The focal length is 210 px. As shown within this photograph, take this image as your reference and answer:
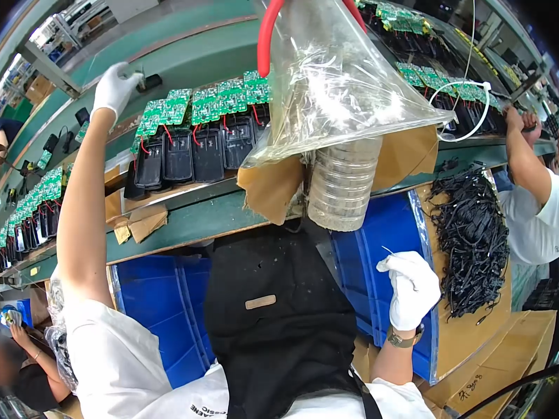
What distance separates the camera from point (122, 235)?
32.8 centimetres

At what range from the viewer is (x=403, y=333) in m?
0.252

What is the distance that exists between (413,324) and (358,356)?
734mm

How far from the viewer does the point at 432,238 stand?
357mm

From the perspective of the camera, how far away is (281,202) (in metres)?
0.320

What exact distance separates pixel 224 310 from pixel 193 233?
0.175 meters

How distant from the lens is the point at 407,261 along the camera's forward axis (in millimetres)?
225

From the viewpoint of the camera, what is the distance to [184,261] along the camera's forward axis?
73.5 cm

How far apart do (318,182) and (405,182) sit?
0.273 meters

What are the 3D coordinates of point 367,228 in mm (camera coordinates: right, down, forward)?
(285, 57, 651)

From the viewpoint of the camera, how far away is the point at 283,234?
20.36 inches

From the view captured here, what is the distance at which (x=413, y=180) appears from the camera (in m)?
0.372

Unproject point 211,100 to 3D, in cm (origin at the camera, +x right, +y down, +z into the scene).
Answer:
(-9.0, -14.8, 25.1)

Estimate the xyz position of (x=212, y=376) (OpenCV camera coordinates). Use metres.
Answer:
(-0.100, 0.255, 0.242)

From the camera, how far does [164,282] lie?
566 mm
